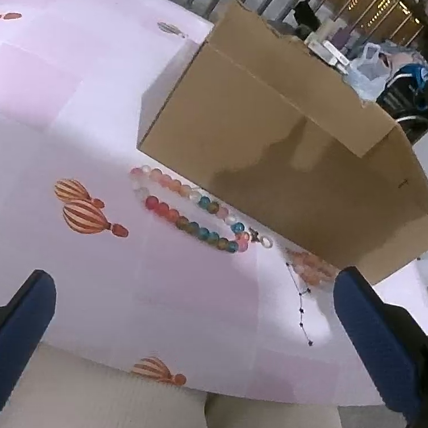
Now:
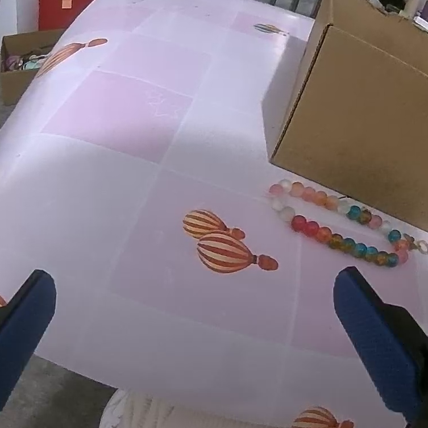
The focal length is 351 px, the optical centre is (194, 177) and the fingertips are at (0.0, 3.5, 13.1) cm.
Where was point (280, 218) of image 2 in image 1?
[137, 196]
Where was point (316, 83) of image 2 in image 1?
[185, 89]
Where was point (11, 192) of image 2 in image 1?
out of view
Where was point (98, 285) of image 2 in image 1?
out of view
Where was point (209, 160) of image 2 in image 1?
[85, 138]
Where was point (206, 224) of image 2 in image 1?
[72, 191]
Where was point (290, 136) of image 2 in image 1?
[156, 129]
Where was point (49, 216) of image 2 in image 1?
out of view
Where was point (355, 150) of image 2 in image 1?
[216, 150]
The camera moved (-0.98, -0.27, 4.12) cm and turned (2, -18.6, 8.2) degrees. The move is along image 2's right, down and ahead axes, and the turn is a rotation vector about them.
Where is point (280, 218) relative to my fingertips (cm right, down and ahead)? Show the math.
Same point in image 1: (137, 196)
Lens distortion: too large to triangulate
Estimated depth ≈ 21.9 cm
Right of the camera = (x − centre x) × depth ÷ focal length = (280 − 194) × 21.9 ÷ 351 = 5.4 cm
Down from the camera = (y − centre y) × depth ÷ focal length = (218 − 177) × 21.9 ÷ 351 = 2.6 cm
Offset = (right, down, depth) − fingertips = (5.4, 2.6, 21.9) − (0.0, 3.5, 13.1) = (5.4, -0.9, 8.8) cm
Between the fingers? no
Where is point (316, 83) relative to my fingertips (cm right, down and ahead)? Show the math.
Same point in image 1: (185, 89)
Lens distortion: too large to triangulate
Estimated depth ≈ 20.1 cm
Right of the camera ≈ 7.5 cm
Down from the camera ≈ -5.8 cm
Offset = (right, down, depth) − fingertips = (7.5, -5.8, 20.1) − (0.0, 3.5, 13.1) = (7.5, -9.3, 7.0) cm
Between the fingers? no
